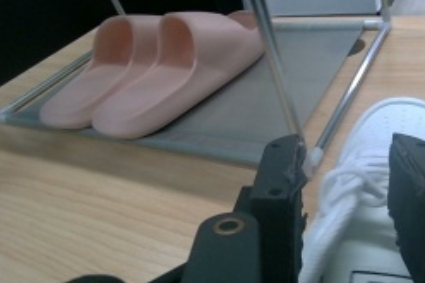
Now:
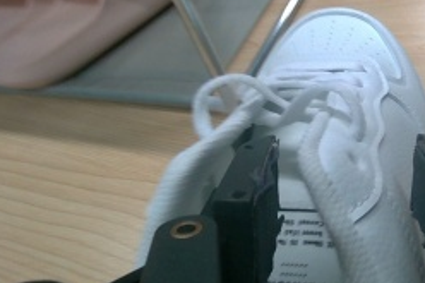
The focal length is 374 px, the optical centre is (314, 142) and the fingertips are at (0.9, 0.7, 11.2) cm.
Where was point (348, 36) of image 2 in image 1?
[418, 125]
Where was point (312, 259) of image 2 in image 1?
out of view
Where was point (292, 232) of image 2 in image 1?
out of view
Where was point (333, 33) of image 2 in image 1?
[404, 121]
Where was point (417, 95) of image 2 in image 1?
out of view
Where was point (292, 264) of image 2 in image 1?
out of view
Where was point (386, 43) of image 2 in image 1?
out of view
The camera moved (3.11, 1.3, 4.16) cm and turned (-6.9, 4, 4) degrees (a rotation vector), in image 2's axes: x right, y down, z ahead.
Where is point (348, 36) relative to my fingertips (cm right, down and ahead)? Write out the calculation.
Match in image 1: (418, 125)
Lens distortion: small
With the camera's turn undone = (418, 125) rotated by (6.9, -4, -4) degrees = (389, 74)
Shift in x = 389 − 348 = 41 px
Pixels from centre = 389 − 314 = 75 px
Depth = (focal length × move right − pixels from centre × move ahead) ÷ shift = (374 × 3.11 − 75 × 4.16) ÷ 41 = (1163.14 − 312) ÷ 41 = 851.14 ÷ 41 = 20.8 cm
Right of the camera = (x − centre x) × depth ÷ focal length = (348 − 314) × 20.8 ÷ 374 = 1.9 cm
Down from the camera = (y − centre y) × depth ÷ focal length = (36 − 142) × 20.8 ÷ 374 = -5.9 cm
From the fingertips = (right, down, depth) − fingertips = (1.9, -5.9, 20.8) − (0.9, 0.7, 11.2) = (1.0, -6.6, 9.6) cm
Between the fingers? no
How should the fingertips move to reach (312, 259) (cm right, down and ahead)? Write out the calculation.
Match in image 1: out of view, so can't triangulate
Estimated depth ≈ 12.8 cm
Right of the camera = (x − centre x) × depth ÷ focal length = (312 − 314) × 12.8 ÷ 374 = -0.1 cm
Down from the camera = (y − centre y) × depth ÷ focal length = (259 − 142) × 12.8 ÷ 374 = 4.0 cm
From the fingertips = (right, down, depth) − fingertips = (-0.1, 4.0, 12.8) − (0.9, 0.7, 11.2) = (-1.0, 3.3, 1.6) cm
Between the fingers? no
